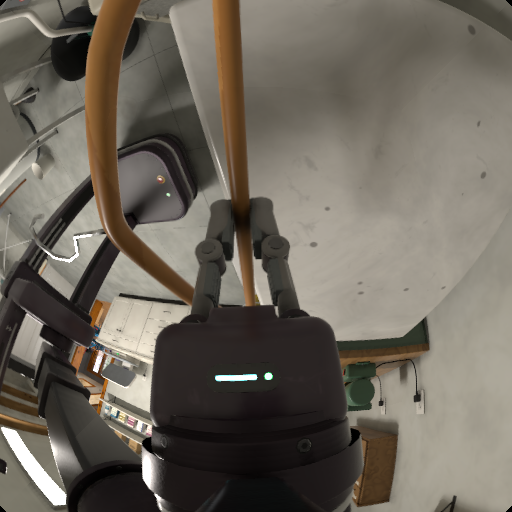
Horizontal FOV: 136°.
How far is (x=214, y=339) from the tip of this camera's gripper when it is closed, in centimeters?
7.5

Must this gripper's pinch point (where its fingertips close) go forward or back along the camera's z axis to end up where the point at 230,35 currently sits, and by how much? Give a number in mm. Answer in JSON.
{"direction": "back", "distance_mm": 72}

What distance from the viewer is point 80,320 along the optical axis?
0.56 m

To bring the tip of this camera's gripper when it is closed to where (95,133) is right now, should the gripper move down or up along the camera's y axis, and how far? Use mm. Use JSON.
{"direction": "up", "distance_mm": 34}

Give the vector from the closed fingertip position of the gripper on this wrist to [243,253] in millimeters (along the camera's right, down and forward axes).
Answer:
(0, 18, 20)

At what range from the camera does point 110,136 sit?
7.1 cm

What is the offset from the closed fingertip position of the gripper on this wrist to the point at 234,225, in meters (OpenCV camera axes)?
(-0.005, 0.002, 0.002)

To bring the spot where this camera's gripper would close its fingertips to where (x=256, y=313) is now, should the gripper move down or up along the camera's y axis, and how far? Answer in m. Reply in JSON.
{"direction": "down", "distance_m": 0.037}

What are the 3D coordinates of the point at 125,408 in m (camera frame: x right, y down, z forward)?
(-1.940, 2.267, 2.219)

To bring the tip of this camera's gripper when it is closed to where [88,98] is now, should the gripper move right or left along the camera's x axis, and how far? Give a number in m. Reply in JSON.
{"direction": "left", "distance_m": 0.061}

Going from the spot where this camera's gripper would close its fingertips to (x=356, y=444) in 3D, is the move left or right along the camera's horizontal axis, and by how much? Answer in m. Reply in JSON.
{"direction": "right", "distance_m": 0.033}

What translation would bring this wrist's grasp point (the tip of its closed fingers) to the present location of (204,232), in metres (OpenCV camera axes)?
(-0.388, -0.161, 1.499)

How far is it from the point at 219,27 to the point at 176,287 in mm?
168

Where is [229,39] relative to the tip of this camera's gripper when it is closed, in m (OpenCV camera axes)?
(-0.002, -0.056, -0.071)

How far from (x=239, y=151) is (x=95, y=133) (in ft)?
0.22

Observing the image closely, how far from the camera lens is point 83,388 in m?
0.22

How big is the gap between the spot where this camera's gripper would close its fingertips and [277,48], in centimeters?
17.8

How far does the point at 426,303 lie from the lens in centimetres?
44.4

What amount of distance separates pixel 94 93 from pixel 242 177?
0.259 ft

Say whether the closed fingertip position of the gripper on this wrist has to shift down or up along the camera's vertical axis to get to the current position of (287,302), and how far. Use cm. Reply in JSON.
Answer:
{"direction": "down", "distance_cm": 3.8}
